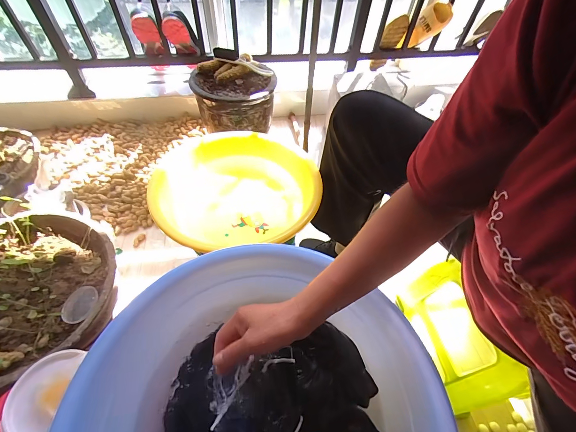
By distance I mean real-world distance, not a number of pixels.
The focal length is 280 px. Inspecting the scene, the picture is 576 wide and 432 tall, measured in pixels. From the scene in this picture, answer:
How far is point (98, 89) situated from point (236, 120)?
2.381 feet

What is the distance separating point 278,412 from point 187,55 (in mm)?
1194

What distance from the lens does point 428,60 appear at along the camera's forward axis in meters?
1.35

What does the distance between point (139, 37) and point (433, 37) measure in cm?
115.5

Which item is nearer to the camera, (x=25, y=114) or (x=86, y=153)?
(x=86, y=153)

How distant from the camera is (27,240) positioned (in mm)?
626

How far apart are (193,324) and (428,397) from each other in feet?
1.08

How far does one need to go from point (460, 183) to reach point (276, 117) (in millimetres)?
1124

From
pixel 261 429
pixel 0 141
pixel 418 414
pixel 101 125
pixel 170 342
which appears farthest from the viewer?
pixel 101 125

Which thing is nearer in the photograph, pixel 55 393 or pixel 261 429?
pixel 261 429

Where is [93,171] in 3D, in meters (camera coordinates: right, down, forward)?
(-0.693, -0.160, 0.999)

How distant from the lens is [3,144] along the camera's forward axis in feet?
3.06

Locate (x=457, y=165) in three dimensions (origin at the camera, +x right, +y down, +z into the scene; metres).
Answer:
(0.147, -0.044, 0.244)

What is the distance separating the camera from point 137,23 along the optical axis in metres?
0.94

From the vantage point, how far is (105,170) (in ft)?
3.30

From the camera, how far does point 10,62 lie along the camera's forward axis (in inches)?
39.51

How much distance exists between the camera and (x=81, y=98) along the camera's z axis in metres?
1.08

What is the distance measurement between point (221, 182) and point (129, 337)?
39.8cm

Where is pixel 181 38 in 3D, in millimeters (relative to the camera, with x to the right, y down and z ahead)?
(-383, -637, 1005)

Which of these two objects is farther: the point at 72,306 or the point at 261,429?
the point at 72,306

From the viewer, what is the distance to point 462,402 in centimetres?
57.2

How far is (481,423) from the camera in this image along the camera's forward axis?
625mm

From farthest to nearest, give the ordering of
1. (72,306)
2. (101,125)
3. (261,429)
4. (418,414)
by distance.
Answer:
(101,125) > (72,306) > (418,414) > (261,429)
